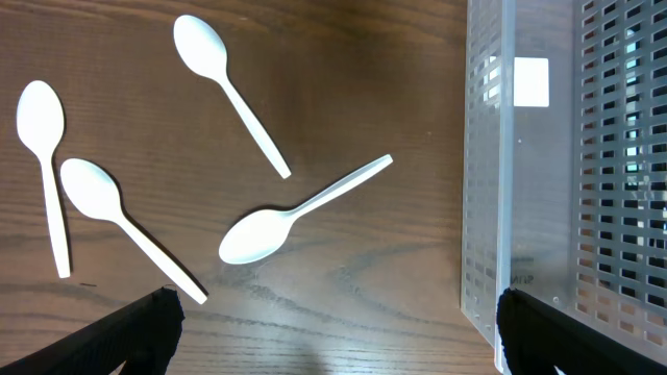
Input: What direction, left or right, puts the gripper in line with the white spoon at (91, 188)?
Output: left
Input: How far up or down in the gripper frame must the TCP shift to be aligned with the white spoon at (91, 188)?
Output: Down by 0.054 m
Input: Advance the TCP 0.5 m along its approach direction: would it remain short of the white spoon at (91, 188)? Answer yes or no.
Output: No
